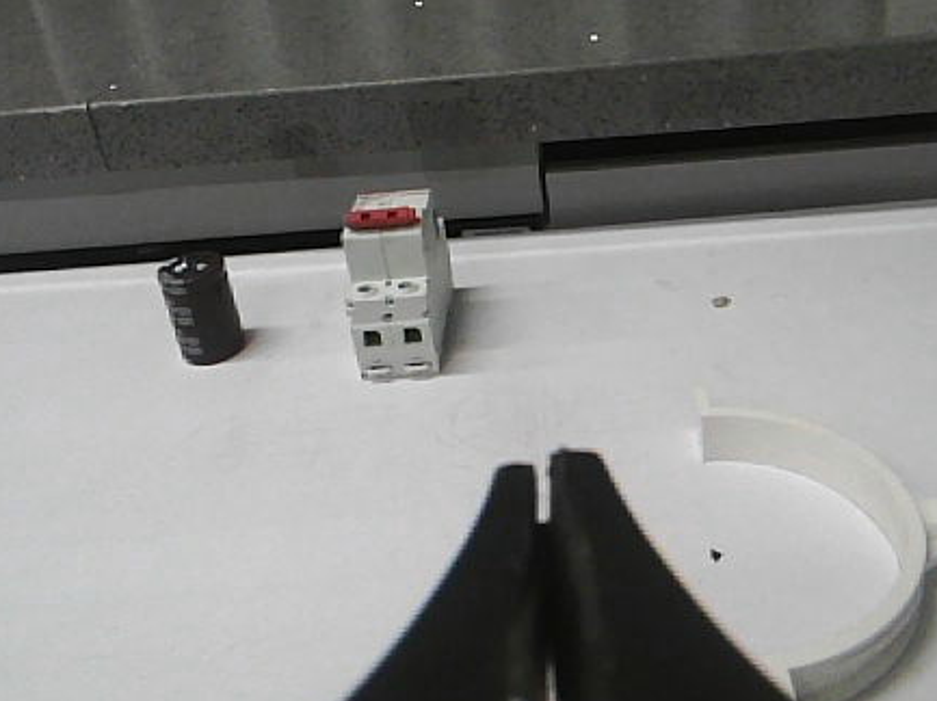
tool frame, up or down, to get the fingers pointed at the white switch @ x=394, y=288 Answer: down
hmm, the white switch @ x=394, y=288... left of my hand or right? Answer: left
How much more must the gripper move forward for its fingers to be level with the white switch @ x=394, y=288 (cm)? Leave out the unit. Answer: 33
